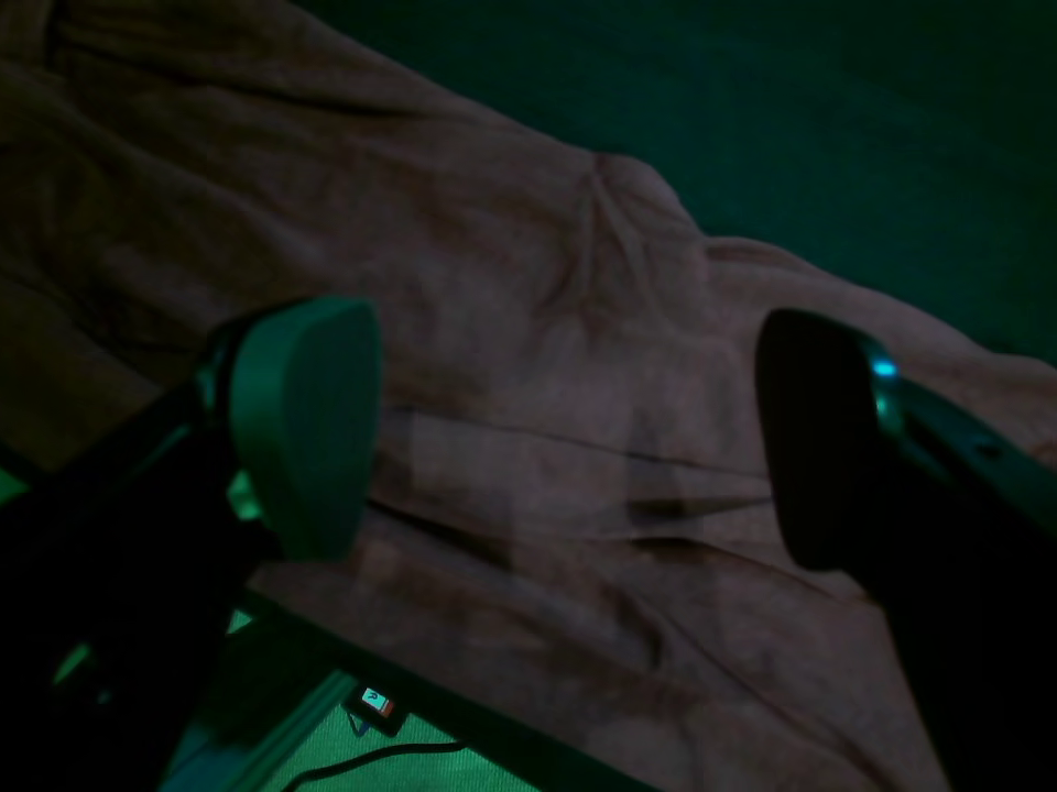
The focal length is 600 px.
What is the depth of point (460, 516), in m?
0.219
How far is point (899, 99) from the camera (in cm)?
21.2
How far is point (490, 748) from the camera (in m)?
0.221
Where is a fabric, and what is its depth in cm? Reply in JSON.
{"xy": [155, 166], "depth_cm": 22.7}
